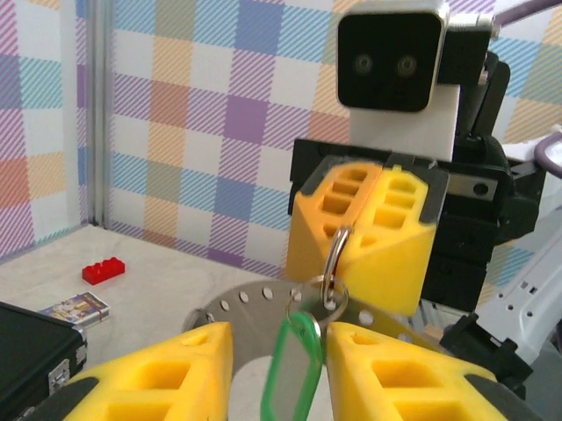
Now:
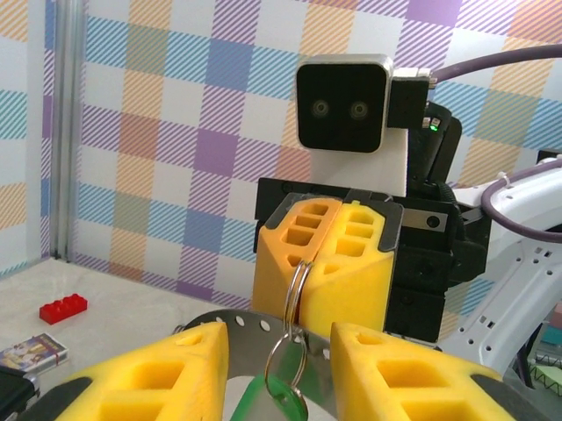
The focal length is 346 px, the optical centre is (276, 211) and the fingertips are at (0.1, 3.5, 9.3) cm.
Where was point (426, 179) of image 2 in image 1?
[469, 133]
